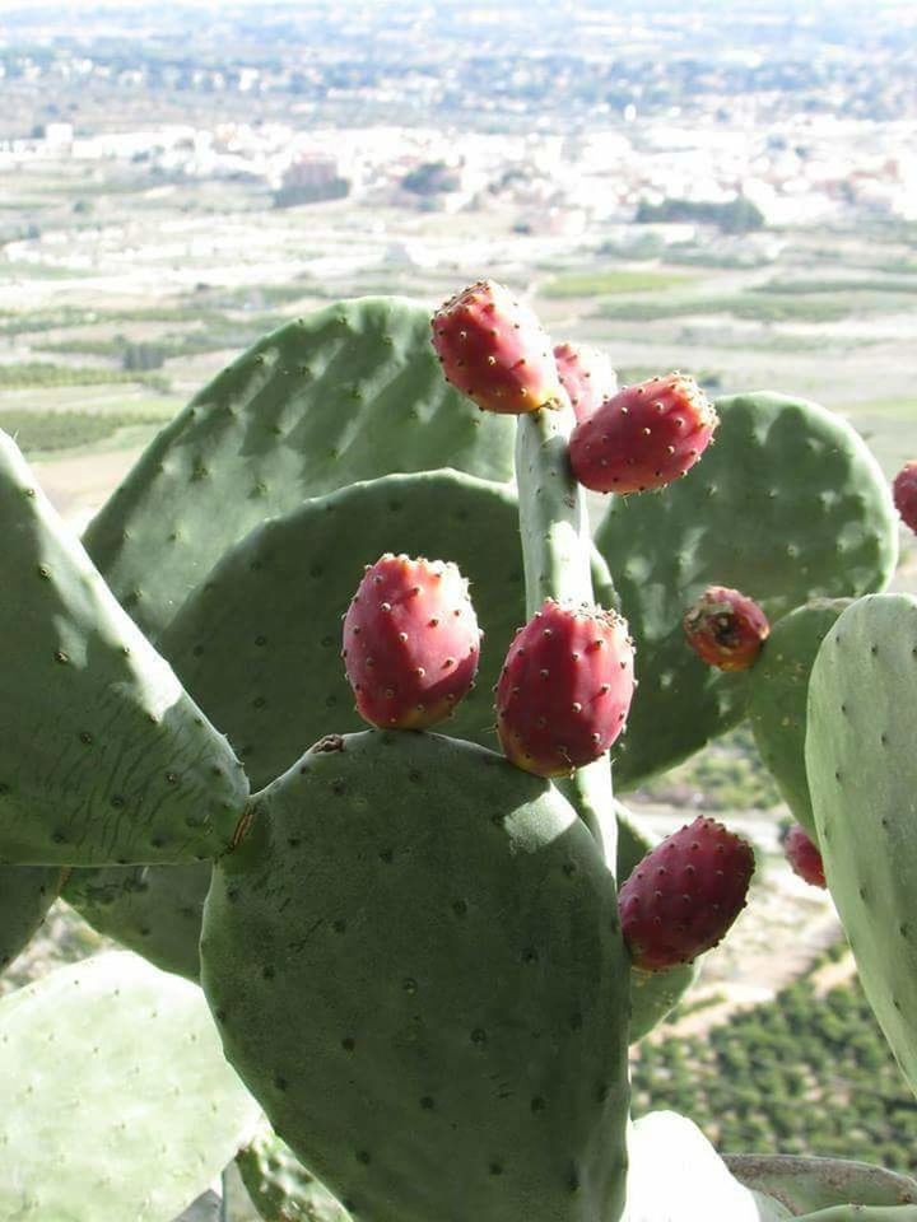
Say the depth of the spot at (x=12, y=554). Report lengths in millimetres.
As far as I can tell, the spot at (x=12, y=554) is 1058 mm from the camera.
Say the depth of the cactus pad at pixel (x=315, y=597). Report lengths in millimetres.
As far as I can tell, the cactus pad at pixel (x=315, y=597) is 1325 mm from the camera.
Say the depth of the red prickly pear fruit at pixel (x=564, y=688). Report lengths in millimetres.
As far as I can tell, the red prickly pear fruit at pixel (x=564, y=688) is 1060 mm from the camera.
Say the depth of the spot at (x=875, y=632). Report lengths in millimetres.
As far as I can tell, the spot at (x=875, y=632) is 1101 mm from the camera.
Say the depth of the spot at (x=437, y=685). Report lengths in millimetres.
As far as I can tell, the spot at (x=437, y=685) is 1068 mm from the camera.
Say the depth of the spot at (x=138, y=990). Report lengths in millimetres.
As far as I can tell, the spot at (x=138, y=990) is 1463 mm from the camera.
